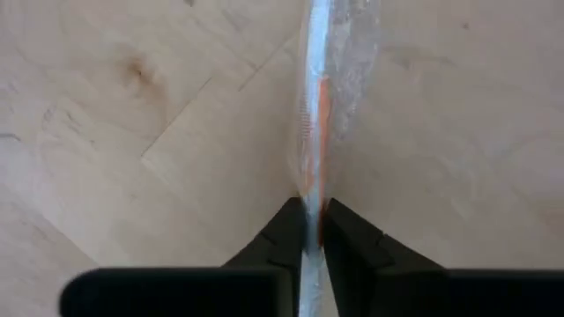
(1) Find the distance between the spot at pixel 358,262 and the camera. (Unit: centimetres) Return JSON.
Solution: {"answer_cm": 6.5}
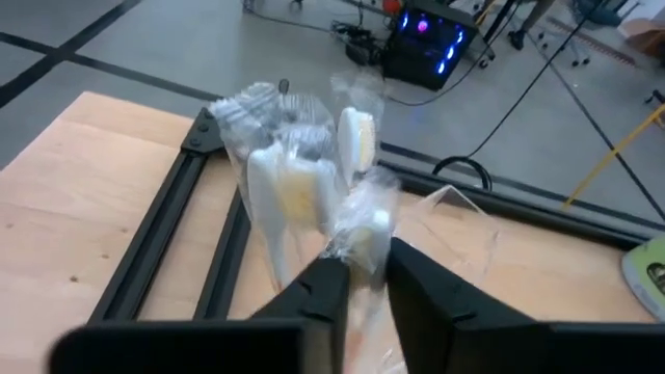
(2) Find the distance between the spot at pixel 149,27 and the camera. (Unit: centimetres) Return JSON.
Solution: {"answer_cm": 190.6}
